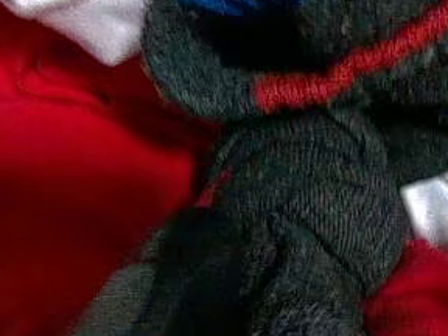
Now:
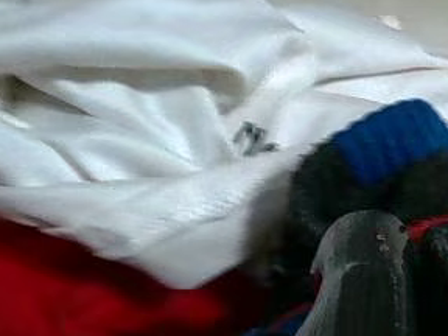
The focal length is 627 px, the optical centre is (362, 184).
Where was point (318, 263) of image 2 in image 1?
on the gripper
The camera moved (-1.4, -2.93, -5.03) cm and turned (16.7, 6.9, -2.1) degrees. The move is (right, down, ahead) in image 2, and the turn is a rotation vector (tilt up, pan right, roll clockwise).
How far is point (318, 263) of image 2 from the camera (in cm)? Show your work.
In image 1: it moves with the camera, so can't triangulate
Depth by eye ≈ 9.0 cm
